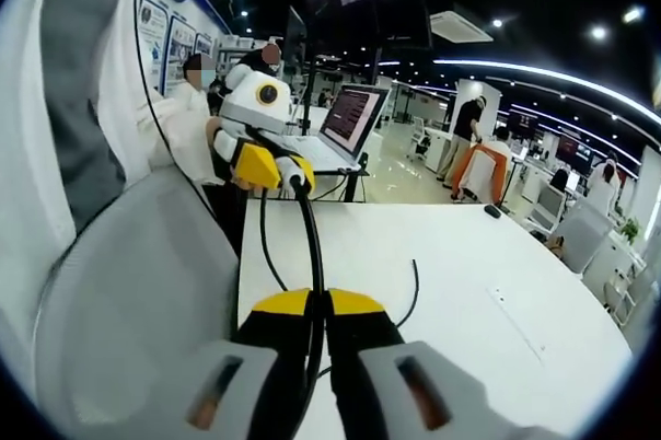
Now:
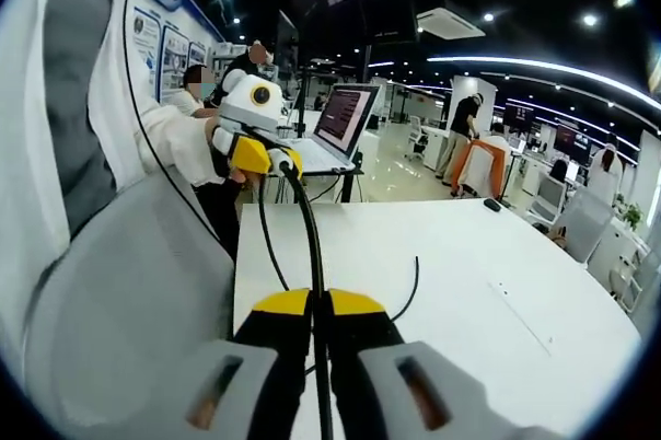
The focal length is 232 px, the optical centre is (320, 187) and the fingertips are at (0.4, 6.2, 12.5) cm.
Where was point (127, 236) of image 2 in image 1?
[134, 233]
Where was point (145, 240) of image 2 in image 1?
[151, 237]
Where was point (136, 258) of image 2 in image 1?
[142, 256]
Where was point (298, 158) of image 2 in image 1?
[309, 167]
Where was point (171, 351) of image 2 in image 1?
[177, 349]
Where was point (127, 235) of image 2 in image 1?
[134, 232]
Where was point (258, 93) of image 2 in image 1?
[265, 92]
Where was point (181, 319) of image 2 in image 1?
[187, 316]
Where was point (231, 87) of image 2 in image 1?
[236, 83]
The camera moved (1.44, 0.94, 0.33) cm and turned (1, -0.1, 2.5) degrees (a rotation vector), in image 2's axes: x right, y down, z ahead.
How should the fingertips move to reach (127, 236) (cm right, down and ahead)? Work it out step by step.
Same point in image 1: (134, 233)
Lens distortion: too large to triangulate
Depth ≈ 20.0 cm
Right of the camera ≈ -23.1 cm
Down from the camera ≈ 5.9 cm
Offset = (right, down, depth) - fingertips = (-23.1, 5.9, 20.0) - (0.4, 6.2, 12.5) = (-23.5, -0.3, 7.5) cm
Between the fingers? no
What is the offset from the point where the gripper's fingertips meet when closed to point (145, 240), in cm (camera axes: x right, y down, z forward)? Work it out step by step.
Same point in image 1: (151, 237)
Lens distortion: too large to triangulate
Depth ≈ 23.0 cm
Right of the camera ≈ -22.7 cm
Down from the camera ≈ 6.8 cm
Offset = (right, down, depth) - fingertips = (-22.7, 6.8, 23.0) - (0.4, 6.2, 12.5) = (-23.1, 0.6, 10.5) cm
Between the fingers? no
